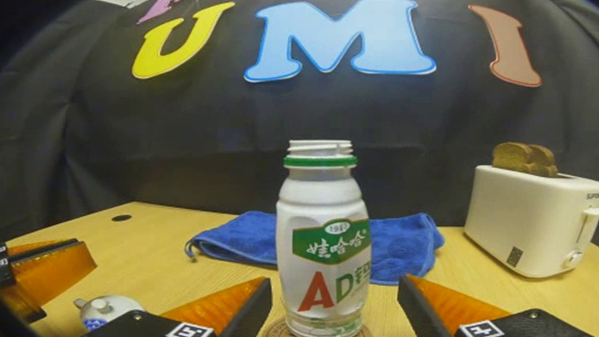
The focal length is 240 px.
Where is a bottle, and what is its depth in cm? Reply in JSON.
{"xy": [323, 221], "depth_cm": 12.4}
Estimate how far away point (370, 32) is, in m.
0.326
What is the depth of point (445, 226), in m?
0.439
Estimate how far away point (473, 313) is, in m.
0.085
